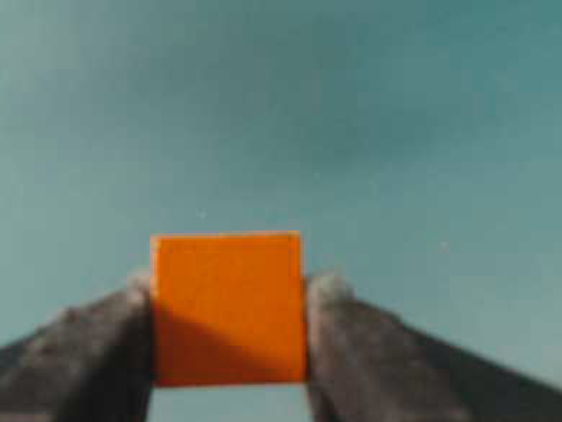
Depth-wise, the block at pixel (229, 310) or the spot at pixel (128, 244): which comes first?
block at pixel (229, 310)

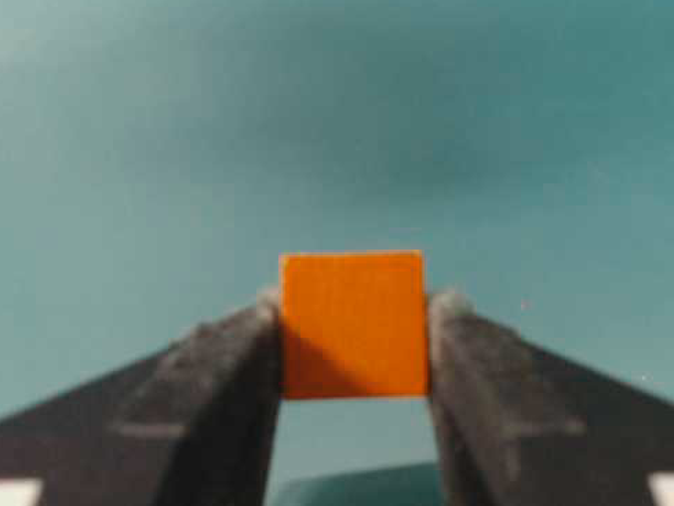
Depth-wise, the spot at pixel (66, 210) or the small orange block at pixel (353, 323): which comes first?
small orange block at pixel (353, 323)

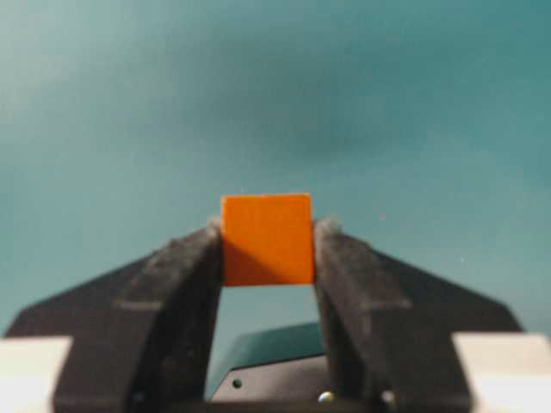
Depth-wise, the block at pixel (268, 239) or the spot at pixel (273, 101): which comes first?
block at pixel (268, 239)

